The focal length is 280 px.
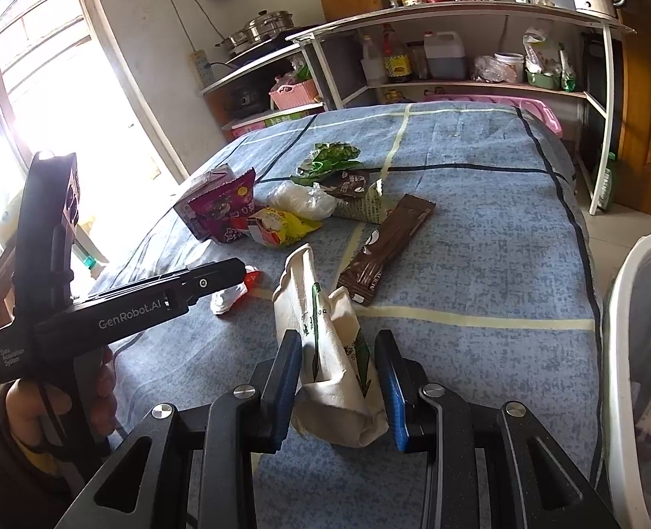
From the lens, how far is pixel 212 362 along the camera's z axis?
16.5 centimetres

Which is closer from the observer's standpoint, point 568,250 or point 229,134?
point 568,250

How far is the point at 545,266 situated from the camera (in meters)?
0.12

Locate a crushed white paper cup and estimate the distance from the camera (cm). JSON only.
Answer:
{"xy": [324, 327], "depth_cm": 10.5}

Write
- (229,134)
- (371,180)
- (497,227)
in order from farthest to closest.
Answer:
(229,134)
(371,180)
(497,227)

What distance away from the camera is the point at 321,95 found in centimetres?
92.5

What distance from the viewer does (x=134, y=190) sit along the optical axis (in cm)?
257.5

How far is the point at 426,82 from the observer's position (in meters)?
0.93

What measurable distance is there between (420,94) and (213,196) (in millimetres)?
1209

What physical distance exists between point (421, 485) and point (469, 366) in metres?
0.06

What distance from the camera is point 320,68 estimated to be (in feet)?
2.81

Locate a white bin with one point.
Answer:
(631, 327)

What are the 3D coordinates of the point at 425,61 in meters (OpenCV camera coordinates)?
(0.409, -0.857, 0.884)

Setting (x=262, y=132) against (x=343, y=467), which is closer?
(x=343, y=467)

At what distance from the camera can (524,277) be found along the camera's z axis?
0.13 m

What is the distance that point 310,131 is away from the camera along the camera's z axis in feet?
1.34

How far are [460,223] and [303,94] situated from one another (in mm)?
1032

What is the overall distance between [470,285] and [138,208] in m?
3.00

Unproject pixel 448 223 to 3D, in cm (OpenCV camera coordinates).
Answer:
(8.3, -2.8, 17.5)
